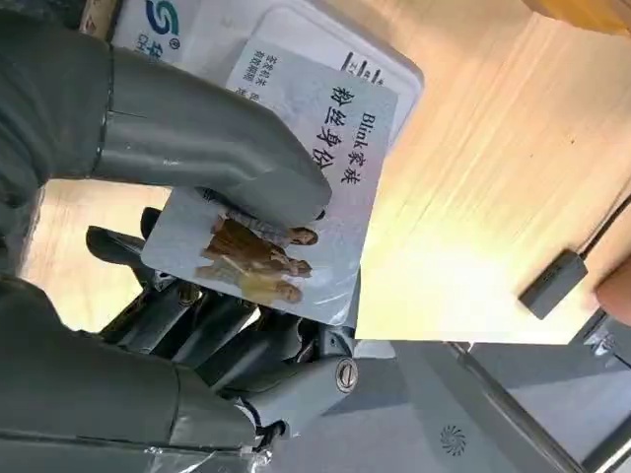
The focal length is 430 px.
Between pixel (x=578, y=53) and pixel (x=110, y=194), the object deeper in the scene is pixel (x=578, y=53).
The distance between the camera and pixel (x=198, y=44) comes out to 148 mm.
Pixel (x=392, y=70) has a depth from the camera of 184 mm.
The camera sees pixel (x=329, y=56) at a depth of 169 mm.
Measured from the camera, the farther of pixel (x=368, y=48) and pixel (x=375, y=260) is pixel (x=375, y=260).
